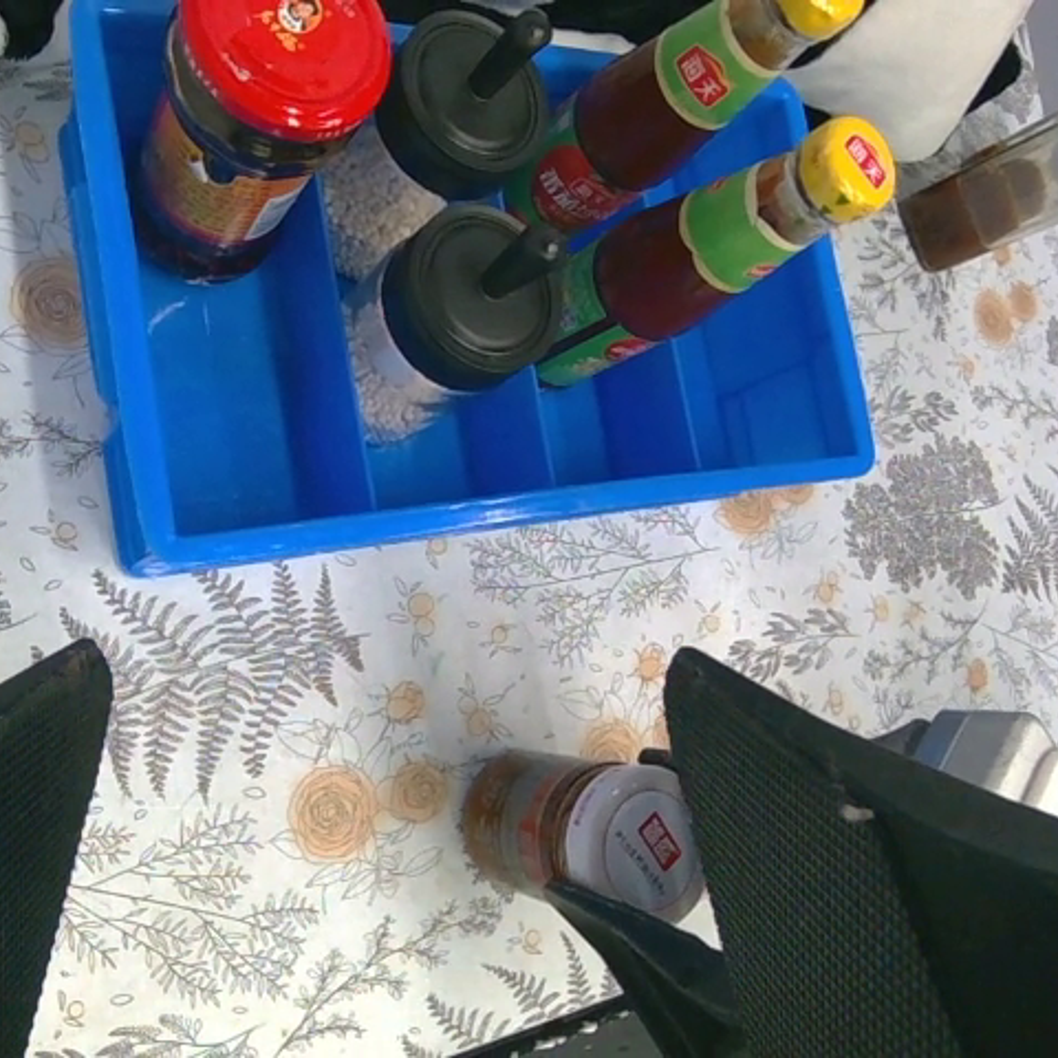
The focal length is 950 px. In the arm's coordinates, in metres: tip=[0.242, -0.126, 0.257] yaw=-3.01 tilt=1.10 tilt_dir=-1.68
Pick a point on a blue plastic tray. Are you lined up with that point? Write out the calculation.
Blue plastic tray: at (245, 472)
Where the gripper would land if lowered straight down: (120, 686)
Offset right in the image: about 0.046 m
Offset up in the image: about 0.090 m
Image right, in the arm's axes = (cos(yaw), sin(yaw)) = (cos(-3.01), sin(-3.01)) = (-0.991, -0.131)
Image up, in the arm's axes = (-sin(yaw), cos(yaw)) = (0.131, -0.991)
Move = offset right * image right + offset up * image up = 0.046 * (-0.991, -0.131) + 0.090 * (0.131, -0.991) = (-0.034, -0.095) m
Target = tip + move = (0.242, -0.126) + (-0.034, -0.095) = (0.208, -0.221) m
Distance to move = sqrt((-0.034)^2 + (-0.095)^2) = 0.101 m
Lined up (within 0.02 m)? 0.101 >= 0.02, so no
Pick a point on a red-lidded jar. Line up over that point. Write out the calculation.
Red-lidded jar: at (278, 65)
Where the gripper would land if lowered straight down: (120, 686)
Offset right in the image: about 0.010 m
Offset up in the image: about 0.177 m
Image right, in the arm's axes = (cos(yaw), sin(yaw)) = (cos(-3.01), sin(-3.01)) = (-0.991, -0.131)
Image up, in the arm's axes = (-sin(yaw), cos(yaw)) = (0.131, -0.991)
Move = offset right * image right + offset up * image up = 0.010 * (-0.991, -0.131) + 0.177 * (0.131, -0.991) = (0.013, -0.177) m
Target = tip + move = (0.242, -0.126) + (0.013, -0.177) = (0.255, -0.303) m
Distance to move = sqrt(0.013^2 + (-0.177)^2) = 0.177 m
Lined up before the move (within 0.02 m)? 0.177 >= 0.02, so no
